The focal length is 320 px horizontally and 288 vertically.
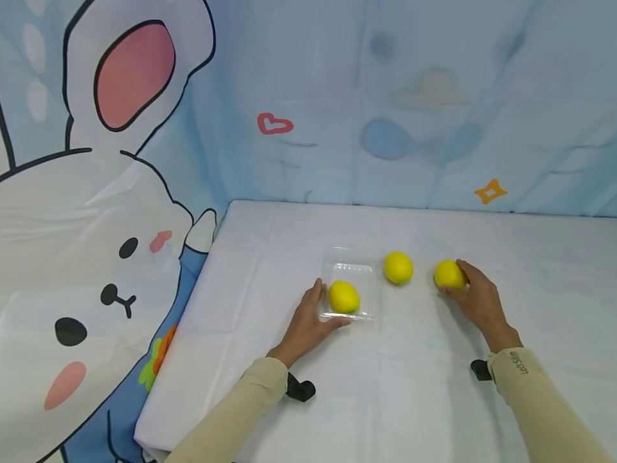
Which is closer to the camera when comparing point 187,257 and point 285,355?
point 285,355

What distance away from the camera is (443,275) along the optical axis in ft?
2.067

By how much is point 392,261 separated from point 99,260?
0.517 meters

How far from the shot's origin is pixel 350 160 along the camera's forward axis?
2.261 feet

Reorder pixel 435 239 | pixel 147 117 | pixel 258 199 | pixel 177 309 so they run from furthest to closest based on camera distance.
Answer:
pixel 258 199 → pixel 435 239 → pixel 177 309 → pixel 147 117

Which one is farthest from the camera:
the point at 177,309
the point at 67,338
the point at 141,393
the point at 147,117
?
the point at 177,309

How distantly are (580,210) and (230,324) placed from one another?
0.841 meters

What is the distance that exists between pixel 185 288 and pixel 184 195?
216 mm

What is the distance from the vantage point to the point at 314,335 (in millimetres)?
534

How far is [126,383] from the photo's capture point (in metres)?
0.481

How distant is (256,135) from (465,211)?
550 millimetres

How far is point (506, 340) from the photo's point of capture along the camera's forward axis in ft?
1.552

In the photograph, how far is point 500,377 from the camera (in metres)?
0.438

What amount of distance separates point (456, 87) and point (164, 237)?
22.59 inches

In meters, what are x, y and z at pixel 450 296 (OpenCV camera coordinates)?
(0.269, 0.136, 0.602)

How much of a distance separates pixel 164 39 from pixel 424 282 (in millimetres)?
658

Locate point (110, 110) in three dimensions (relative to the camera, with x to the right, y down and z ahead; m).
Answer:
(-0.263, -0.179, 0.417)

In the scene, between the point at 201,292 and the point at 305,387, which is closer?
the point at 305,387

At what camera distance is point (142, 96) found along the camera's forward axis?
1.498 feet

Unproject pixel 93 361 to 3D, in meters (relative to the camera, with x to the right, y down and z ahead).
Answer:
(-0.275, 0.185, 0.399)

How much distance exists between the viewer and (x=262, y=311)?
63.7 cm

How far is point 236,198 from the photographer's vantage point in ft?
2.836

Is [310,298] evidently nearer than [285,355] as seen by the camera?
No
